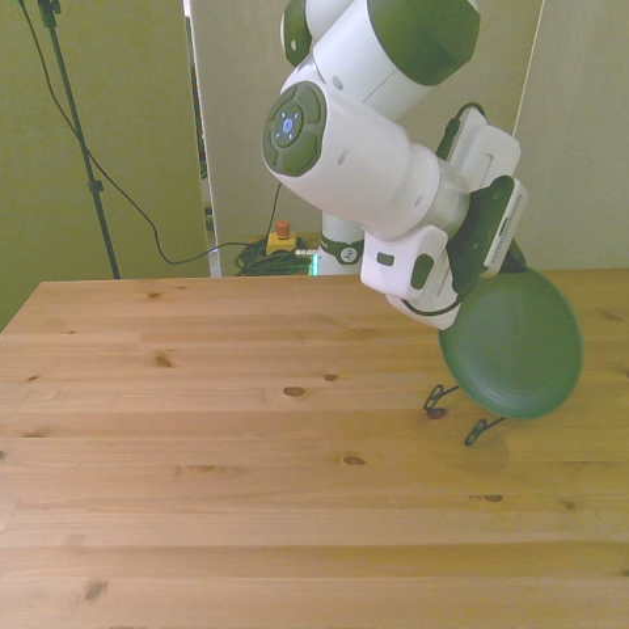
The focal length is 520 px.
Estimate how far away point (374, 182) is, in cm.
38.6
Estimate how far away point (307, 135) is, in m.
0.366
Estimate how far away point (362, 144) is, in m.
0.369
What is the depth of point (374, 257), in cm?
48.5
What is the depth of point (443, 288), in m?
0.500
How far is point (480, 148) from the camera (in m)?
0.470
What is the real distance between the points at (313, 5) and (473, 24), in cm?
25.0
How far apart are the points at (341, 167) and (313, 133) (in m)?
0.031
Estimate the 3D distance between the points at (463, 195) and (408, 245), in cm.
6.2
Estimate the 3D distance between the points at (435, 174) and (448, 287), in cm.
12.7
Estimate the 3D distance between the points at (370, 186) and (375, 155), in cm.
2.3
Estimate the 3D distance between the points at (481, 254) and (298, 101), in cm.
26.5
